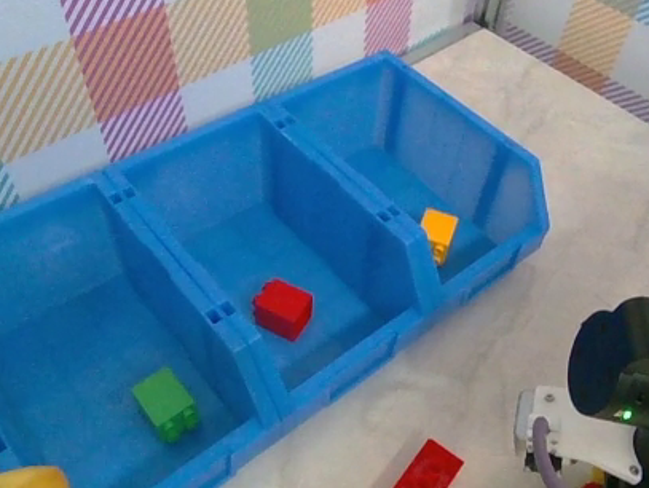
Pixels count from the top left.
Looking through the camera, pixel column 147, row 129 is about 64.0 centimeters away.
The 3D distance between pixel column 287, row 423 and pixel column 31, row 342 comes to 23.1 centimeters.
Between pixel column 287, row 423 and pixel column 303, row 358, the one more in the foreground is pixel column 287, row 423.
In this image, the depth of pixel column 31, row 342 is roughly 52.8 centimeters.
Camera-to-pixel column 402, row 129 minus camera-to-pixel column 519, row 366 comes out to 13.7 centimeters.
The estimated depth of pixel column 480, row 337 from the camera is 54.9 centimeters.
